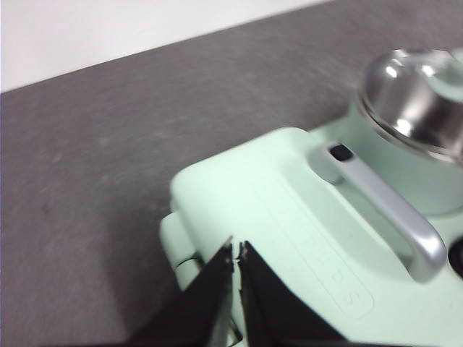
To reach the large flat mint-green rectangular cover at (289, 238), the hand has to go right.
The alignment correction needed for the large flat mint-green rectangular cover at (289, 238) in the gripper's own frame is 1.8 inches right and 3.1 inches down.
